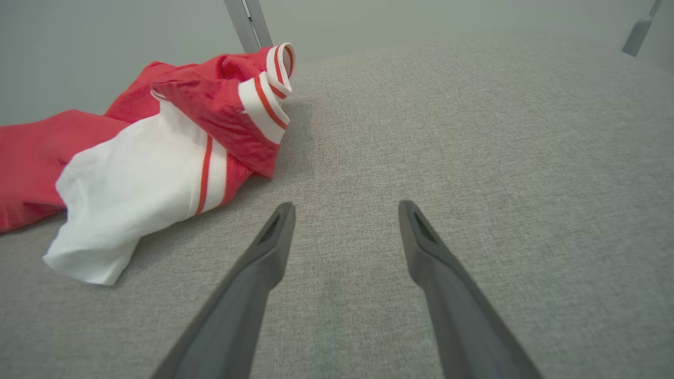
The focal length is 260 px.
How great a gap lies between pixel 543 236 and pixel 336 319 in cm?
11.6

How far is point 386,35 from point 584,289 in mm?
691

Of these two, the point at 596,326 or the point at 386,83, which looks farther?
the point at 386,83

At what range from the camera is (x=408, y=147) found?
193 mm

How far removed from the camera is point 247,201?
181 millimetres

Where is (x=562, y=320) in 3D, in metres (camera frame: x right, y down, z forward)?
(0.099, 0.059, 0.110)

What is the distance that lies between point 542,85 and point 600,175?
11.3 cm

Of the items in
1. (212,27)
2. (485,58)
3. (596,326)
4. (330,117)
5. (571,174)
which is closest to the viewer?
(596,326)

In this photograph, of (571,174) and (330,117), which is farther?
(330,117)

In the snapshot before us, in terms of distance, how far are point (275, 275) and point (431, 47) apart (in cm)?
35.2

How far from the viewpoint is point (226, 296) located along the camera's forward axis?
66 mm

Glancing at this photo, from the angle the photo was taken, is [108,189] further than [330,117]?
No

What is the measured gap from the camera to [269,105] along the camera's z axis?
15.3 centimetres

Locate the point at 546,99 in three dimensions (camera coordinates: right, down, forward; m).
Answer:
(0.174, -0.073, 0.210)

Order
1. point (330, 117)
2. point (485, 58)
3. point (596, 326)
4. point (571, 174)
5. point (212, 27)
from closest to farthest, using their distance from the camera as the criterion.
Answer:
1. point (596, 326)
2. point (571, 174)
3. point (330, 117)
4. point (485, 58)
5. point (212, 27)

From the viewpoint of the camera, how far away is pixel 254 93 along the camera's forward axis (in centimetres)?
15.0

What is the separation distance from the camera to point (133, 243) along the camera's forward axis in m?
0.162

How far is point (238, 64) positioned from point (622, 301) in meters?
0.268

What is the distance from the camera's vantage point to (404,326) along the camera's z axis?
0.392 ft

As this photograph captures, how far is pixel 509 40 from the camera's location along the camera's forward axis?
308 millimetres

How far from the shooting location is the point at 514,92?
0.223m

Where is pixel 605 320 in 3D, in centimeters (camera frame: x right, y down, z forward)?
(11.8, 5.8, 10.7)

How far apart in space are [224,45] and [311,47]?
0.726 ft
